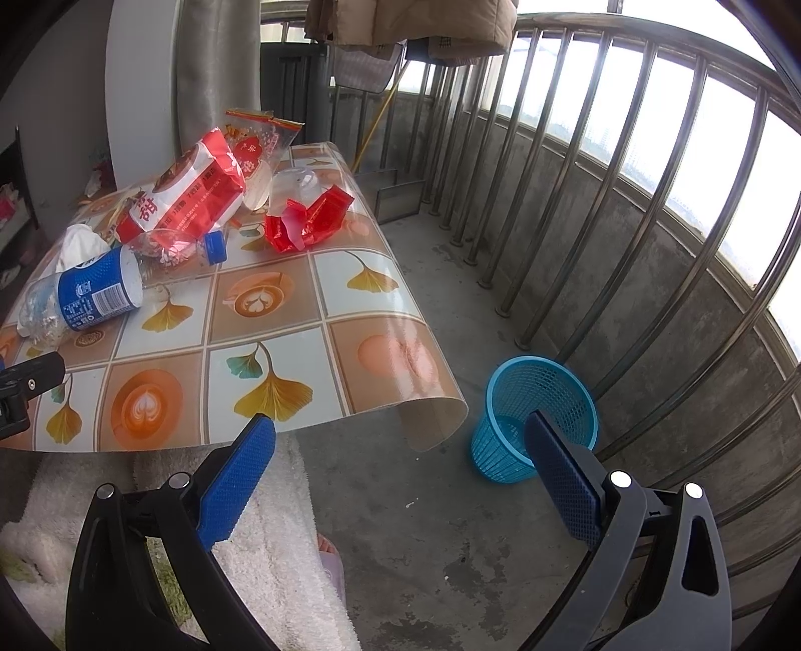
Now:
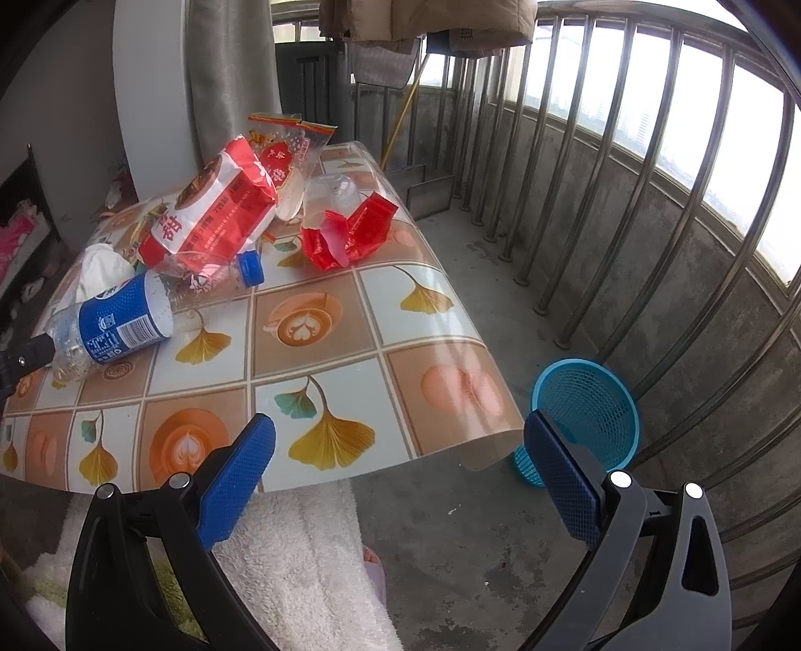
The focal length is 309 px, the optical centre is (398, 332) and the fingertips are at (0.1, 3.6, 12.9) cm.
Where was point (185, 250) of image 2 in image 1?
[159, 228]
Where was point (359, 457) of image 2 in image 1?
[296, 412]
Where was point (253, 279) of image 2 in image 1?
[217, 257]
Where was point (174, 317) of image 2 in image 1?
[144, 290]
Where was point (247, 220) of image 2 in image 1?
[216, 205]
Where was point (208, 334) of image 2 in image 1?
[172, 306]
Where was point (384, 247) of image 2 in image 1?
[338, 234]
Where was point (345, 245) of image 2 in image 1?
[302, 231]
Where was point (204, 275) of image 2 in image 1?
[174, 250]
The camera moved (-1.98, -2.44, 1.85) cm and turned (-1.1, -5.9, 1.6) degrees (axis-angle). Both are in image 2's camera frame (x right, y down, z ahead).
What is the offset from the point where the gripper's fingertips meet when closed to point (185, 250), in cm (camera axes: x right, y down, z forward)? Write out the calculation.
Match in image 1: (159, 228)
Lens distortion: too large to triangulate
Depth by eye ≈ 24.0 cm
Right of the camera ≈ -20.7 cm
Down from the camera ≈ -7.9 cm
From the fingertips = (right, down, depth) − fingertips = (-20.7, -7.9, 24.0) − (0.1, 3.6, 12.9) = (-20.8, -11.5, 11.1) cm
Between the fingers? no
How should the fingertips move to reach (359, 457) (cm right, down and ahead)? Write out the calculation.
Match in image 1: (296, 412)
Lens distortion: small
With the camera's turn undone = (296, 412) rotated by (1.1, 5.9, -1.6) degrees = (333, 406)
Shift in y = 406 − 457 = -51 px
Pixels from centre = 406 − 332 = 74 px
Depth = (focal length × move down − pixels from centre × move ahead) ÷ shift = (309 × (-2.44) − 74 × 1.85) ÷ (-51) = (-753.96 − 136.9) ÷ (-51) = -890.86 ÷ (-51) = 17.5 cm
Right of the camera ≈ -2.4 cm
Down from the camera ≈ 7.6 cm
From the fingertips = (right, down, depth) − fingertips = (-2.4, 7.6, 17.5) − (0.1, 3.6, 12.9) = (-2.5, 4.0, 4.6) cm
Between the fingers? no
